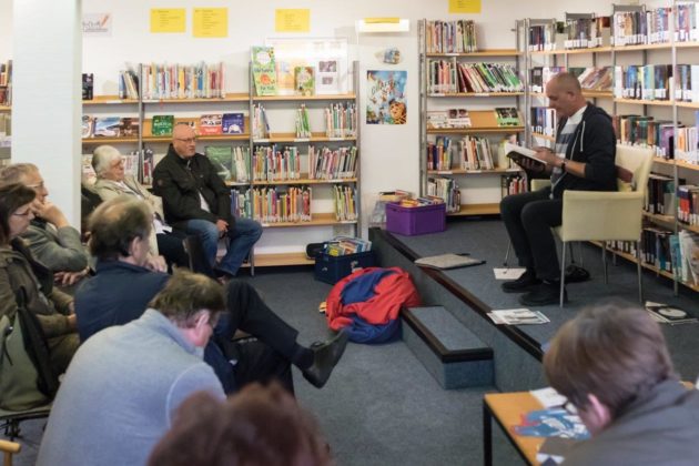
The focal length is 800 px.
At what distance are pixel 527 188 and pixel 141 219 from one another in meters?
4.94

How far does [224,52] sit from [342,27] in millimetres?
1087

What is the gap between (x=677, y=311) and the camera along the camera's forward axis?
4.64m

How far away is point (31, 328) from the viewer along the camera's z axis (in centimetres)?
292

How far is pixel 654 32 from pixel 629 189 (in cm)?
127

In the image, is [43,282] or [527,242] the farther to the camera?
[527,242]

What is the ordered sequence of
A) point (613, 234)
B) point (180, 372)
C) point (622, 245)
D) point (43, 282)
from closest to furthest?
point (180, 372)
point (43, 282)
point (613, 234)
point (622, 245)

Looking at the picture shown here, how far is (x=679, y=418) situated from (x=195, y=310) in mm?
1296

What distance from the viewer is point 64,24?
4723 mm

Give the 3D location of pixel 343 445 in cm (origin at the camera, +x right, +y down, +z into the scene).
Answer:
(-3, 101, 377)

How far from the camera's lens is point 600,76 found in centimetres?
632

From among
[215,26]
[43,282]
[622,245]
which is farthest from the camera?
[215,26]

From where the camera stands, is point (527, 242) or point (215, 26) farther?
point (215, 26)

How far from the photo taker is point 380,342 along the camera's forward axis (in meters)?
5.34

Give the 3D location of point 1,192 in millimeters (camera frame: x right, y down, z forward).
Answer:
(-1498, -174, 3428)

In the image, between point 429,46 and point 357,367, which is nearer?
point 357,367

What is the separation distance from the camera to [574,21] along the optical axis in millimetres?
6625

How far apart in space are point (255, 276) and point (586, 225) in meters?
3.51

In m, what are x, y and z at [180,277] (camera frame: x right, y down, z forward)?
(-0.51, 0.13, 2.38)

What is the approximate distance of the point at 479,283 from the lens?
5.25 meters

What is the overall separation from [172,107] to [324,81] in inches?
54.6

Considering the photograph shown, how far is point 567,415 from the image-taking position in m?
2.43

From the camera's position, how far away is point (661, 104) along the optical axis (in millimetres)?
5305
